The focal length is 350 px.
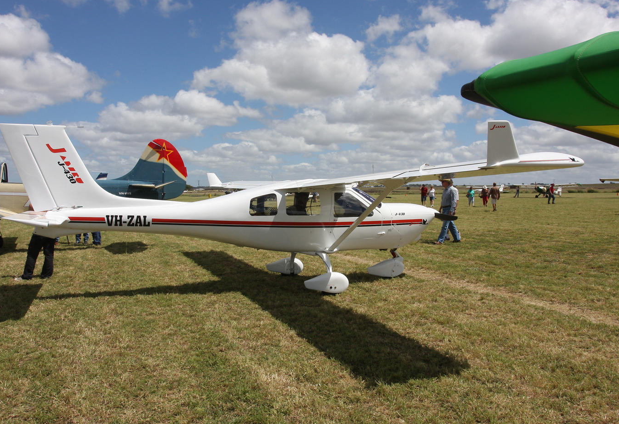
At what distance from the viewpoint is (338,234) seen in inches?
277

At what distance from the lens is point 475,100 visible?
2.07 metres

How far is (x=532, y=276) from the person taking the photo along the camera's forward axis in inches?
303

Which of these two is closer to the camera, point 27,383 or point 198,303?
point 27,383

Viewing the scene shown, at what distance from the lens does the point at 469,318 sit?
5273mm

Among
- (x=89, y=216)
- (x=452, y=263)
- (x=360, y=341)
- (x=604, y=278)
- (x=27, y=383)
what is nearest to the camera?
(x=27, y=383)

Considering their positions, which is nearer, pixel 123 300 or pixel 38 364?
pixel 38 364

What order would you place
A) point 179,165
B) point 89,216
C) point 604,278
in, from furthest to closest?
1. point 179,165
2. point 604,278
3. point 89,216

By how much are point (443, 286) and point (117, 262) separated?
7967mm

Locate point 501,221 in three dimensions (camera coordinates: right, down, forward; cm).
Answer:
(982, 51, 1837)

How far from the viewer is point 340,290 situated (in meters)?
6.33

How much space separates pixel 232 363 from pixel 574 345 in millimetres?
4137

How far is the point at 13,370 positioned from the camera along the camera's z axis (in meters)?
3.53

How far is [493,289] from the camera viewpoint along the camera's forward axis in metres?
6.84

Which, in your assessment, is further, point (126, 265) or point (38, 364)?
point (126, 265)

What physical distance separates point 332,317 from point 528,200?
1748 inches

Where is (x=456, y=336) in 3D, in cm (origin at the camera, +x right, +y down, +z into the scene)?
(192, 163, 463)

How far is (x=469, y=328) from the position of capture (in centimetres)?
485

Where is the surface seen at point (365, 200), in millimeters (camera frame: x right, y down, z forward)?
(1123, -235, 7167)

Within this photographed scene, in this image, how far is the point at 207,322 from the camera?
5.04 m

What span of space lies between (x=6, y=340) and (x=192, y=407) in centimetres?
302

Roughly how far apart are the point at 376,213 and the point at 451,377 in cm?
406

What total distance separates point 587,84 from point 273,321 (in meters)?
4.52
